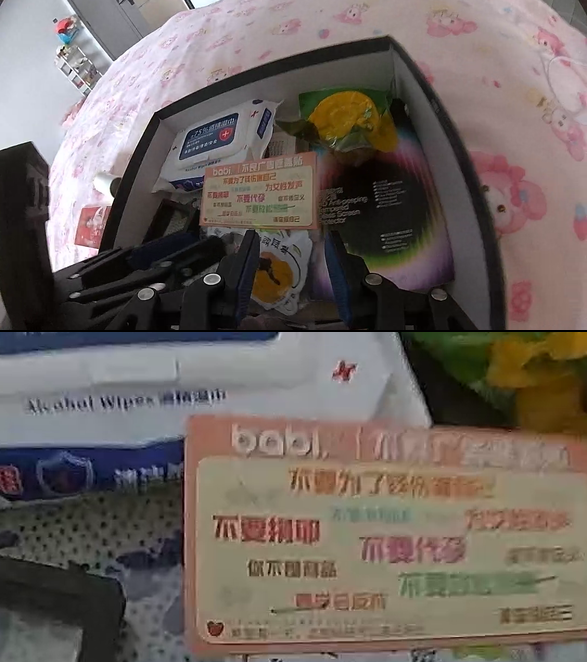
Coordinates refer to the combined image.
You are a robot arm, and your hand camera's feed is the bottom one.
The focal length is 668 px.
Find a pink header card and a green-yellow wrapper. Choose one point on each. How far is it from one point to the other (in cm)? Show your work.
Pink header card: pixel (396, 538), depth ≈ 15.6 cm
Green-yellow wrapper: pixel (575, 358), depth ≈ 17.1 cm
Offset across the image ≈ 7.4 cm
Depth offset = 17.1 − 15.6 = 1.5 cm
Total distance = √(offset across the image² + depth offset²) = √(7.4² + 1.5²) = 7.6 cm
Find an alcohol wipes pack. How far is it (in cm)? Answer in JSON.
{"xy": [117, 334], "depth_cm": 15.5}
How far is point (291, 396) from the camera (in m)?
0.161
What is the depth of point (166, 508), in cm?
17.4
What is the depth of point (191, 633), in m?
0.139
